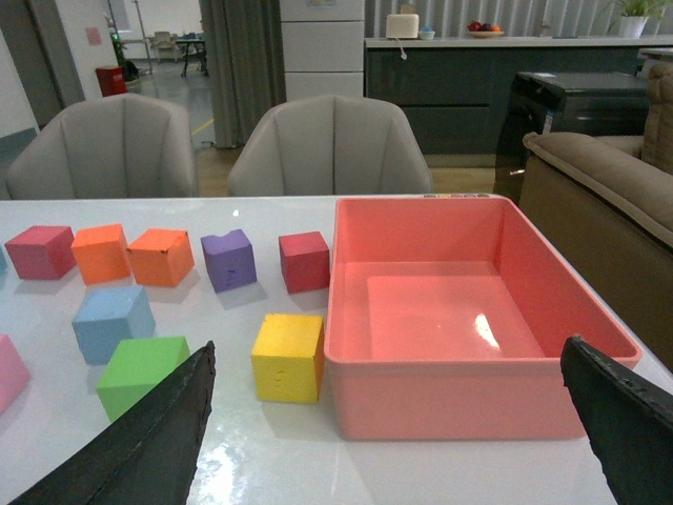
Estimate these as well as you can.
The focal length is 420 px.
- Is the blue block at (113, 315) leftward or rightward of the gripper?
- Should be left.
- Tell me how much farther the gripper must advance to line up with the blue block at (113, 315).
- 0.270 meters from the fingertips.
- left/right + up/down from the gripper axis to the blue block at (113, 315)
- Go 0.243 meters left and 0.200 meters down.
